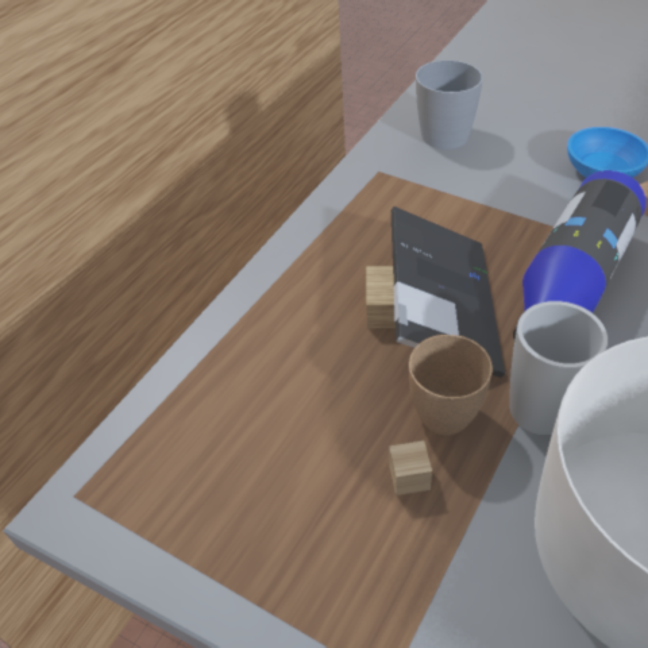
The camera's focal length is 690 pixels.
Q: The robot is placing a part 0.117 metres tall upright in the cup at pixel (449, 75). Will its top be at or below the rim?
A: no
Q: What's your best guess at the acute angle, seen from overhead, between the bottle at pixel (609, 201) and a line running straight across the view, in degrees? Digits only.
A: 57
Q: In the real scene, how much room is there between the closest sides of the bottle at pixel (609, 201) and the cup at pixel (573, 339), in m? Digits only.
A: 0.008
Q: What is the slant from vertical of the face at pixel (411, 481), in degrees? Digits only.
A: 1
